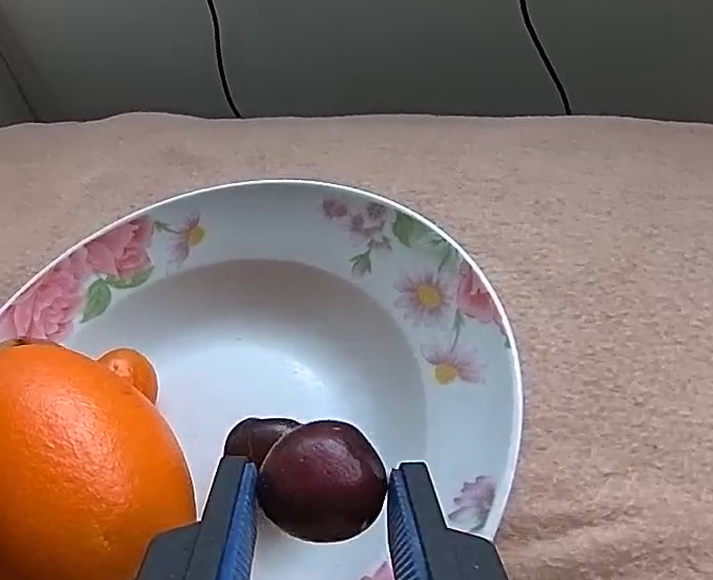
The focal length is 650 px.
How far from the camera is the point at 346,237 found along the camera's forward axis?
20.1cm

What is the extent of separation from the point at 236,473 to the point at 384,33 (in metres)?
0.354

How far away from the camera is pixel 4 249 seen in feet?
0.927

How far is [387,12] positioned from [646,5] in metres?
0.161

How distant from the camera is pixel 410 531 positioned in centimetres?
9.7

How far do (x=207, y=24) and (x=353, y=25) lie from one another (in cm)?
11.1

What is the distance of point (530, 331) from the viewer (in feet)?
0.634

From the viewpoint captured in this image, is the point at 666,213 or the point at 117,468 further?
the point at 666,213

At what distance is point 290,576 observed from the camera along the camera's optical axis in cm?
14.7

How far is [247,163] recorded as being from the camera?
28.7 cm

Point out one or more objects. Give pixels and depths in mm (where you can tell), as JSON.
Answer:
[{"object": "flowered white plate", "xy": [481, 325], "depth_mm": 161}, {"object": "dark plum", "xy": [323, 484], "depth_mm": 109}, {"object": "small orange", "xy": [134, 375]}]

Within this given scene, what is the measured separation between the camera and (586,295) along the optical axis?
19.8cm

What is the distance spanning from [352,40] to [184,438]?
31.1 cm

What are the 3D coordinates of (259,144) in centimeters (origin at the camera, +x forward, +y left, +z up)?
(29.6, 4.4, 6.8)

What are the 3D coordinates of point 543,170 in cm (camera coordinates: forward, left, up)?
(24.3, -7.2, 4.6)

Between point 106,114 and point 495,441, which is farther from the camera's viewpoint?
point 106,114

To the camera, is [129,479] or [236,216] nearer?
[129,479]

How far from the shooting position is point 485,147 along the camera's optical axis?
0.259 m
